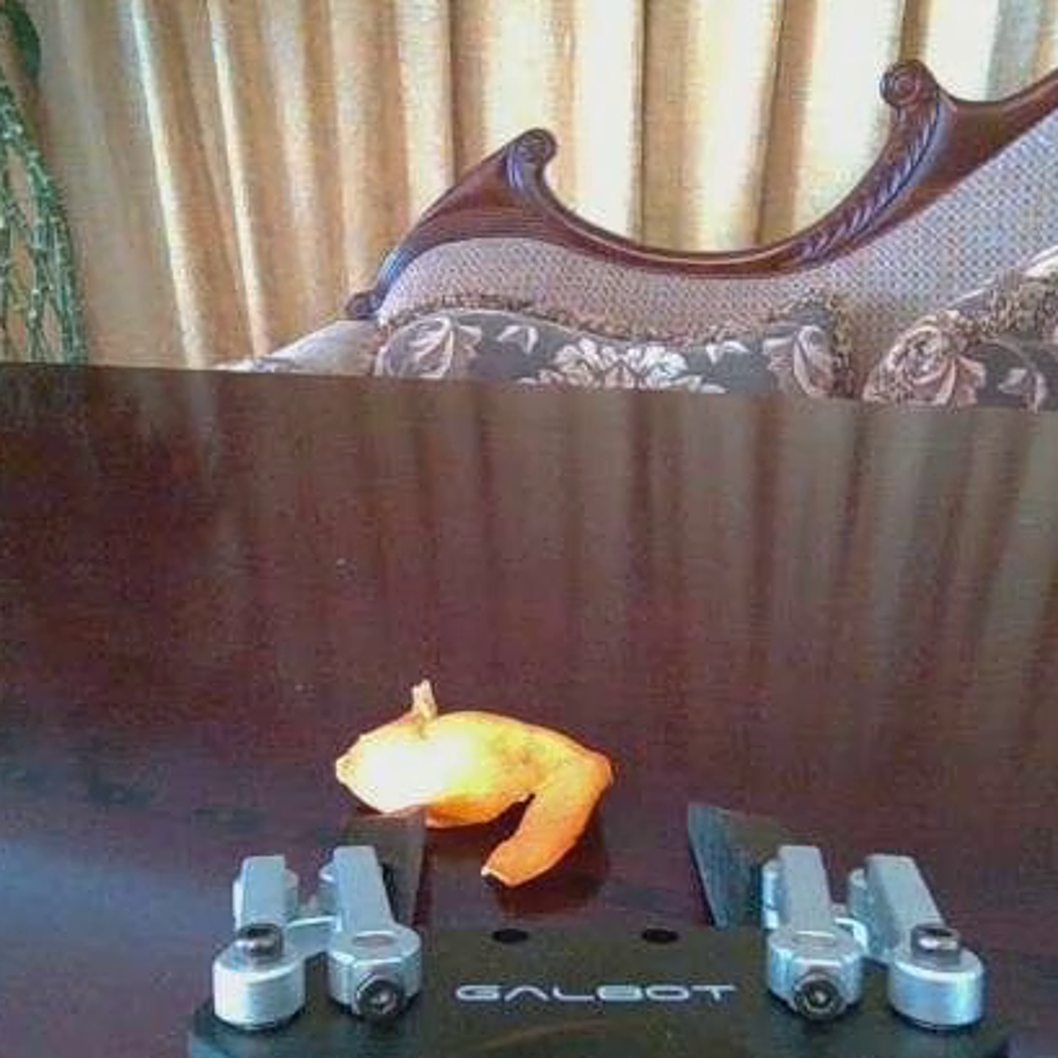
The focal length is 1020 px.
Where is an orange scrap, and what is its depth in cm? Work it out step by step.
Position in the image: (474, 769)
Edges: (389, 723), (580, 837)
Apparent size = sqrt((580 - 389)^2 + (837 - 723)^2) = 222 px
True size ≈ 5.1 cm
Distance from the camera = focal length * true size / apparent size = 1020 * 5.1 / 222 = 23.4 cm
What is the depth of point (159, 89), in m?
2.237
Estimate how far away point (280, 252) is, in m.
2.336
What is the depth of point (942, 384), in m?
1.286
